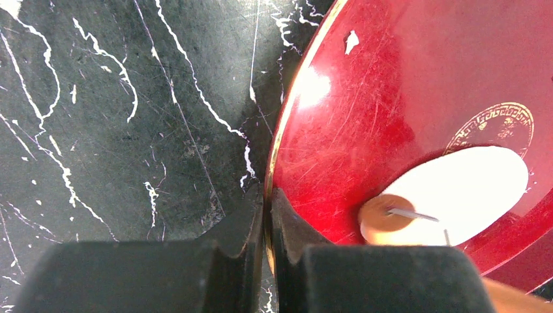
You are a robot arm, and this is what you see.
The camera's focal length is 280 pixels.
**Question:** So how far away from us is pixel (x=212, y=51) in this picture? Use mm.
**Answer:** 114 millimeters

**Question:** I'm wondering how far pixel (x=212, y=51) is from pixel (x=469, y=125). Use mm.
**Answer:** 149 millimeters

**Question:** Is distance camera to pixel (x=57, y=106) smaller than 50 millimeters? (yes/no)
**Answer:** no

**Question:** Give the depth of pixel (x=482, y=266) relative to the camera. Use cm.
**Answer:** 24.5 centimeters

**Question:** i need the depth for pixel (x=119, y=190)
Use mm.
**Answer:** 131 millimeters

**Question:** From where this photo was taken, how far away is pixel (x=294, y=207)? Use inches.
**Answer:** 6.2 inches

